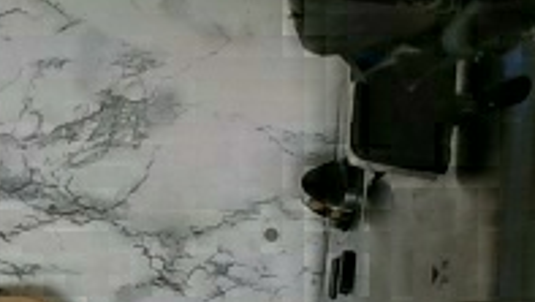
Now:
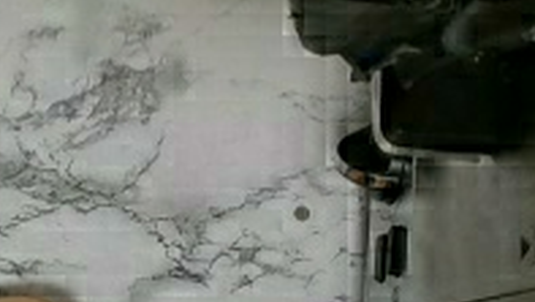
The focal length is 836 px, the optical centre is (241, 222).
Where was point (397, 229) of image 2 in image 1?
[348, 254]
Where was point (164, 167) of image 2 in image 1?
[152, 187]
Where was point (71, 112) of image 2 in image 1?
[72, 135]
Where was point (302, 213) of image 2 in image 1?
[272, 234]
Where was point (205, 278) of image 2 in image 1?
[182, 288]
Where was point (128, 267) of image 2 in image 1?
[116, 275]
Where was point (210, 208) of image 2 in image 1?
[190, 226]
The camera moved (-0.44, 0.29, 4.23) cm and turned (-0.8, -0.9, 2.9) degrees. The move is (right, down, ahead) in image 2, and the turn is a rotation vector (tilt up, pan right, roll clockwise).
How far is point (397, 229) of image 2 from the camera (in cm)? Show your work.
Match in image 1: (348, 254)
Lens distortion: small
Corrected for the turn = (348, 254) rotated by (0.8, 0.9, -2.9) degrees = (363, 237)
Parallax in x = 363 − 397 = -34 px
Pixels from centre = 363 − 241 = 122 px
Depth = (focal length × move right − pixels from centre × move ahead) ÷ parallax = (836 × (-0.44) − 122 × 4.23) ÷ (-34) = (-367.84 − 516.06) ÷ (-34) = -883.9 ÷ (-34) = 26.0 cm
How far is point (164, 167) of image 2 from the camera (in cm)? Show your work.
Match in image 1: (152, 187)
Lens distortion: small
Corrected for the turn = (152, 187) rotated by (0.8, 0.9, -2.9) degrees = (163, 180)
Parallax in y = 180 − 167 = 13 px
Pixels from centre = 180 − 222 = -42 px
Depth = (focal length × move down − pixels from centre × move ahead) ÷ parallax = (836 × 0.29 − (-42) × 4.23) ÷ 13 = (242.44 − (-177.66)) ÷ 13 = 420.1 ÷ 13 = 32.3 cm
